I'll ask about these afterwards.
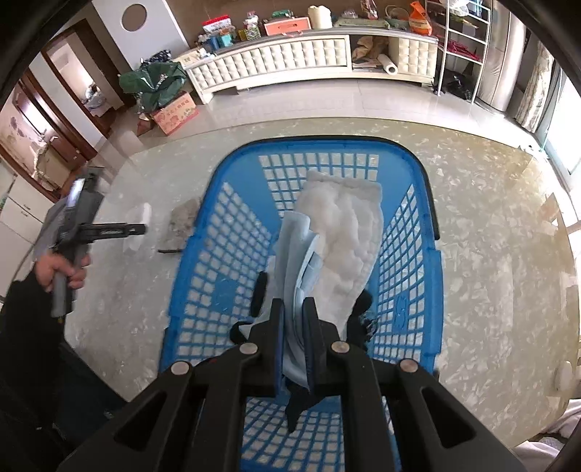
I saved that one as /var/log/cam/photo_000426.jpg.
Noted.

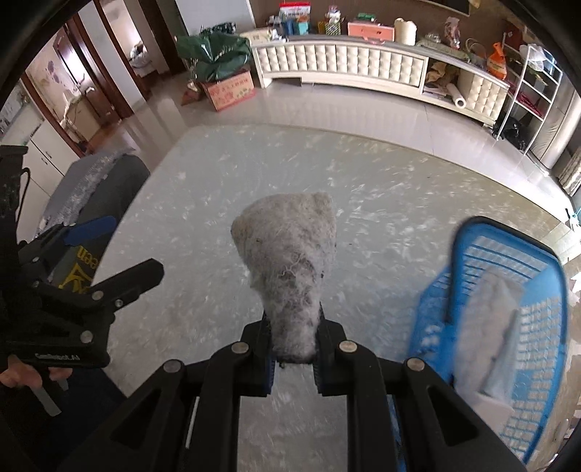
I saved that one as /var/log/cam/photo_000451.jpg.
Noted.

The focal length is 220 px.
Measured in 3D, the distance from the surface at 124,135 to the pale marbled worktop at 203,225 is 227 cm.
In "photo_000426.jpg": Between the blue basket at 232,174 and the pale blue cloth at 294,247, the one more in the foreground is the pale blue cloth.
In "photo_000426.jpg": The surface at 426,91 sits 102 cm from the camera.
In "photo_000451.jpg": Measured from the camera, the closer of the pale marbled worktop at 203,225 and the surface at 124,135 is the pale marbled worktop at 203,225.
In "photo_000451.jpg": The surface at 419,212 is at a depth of 28 cm.
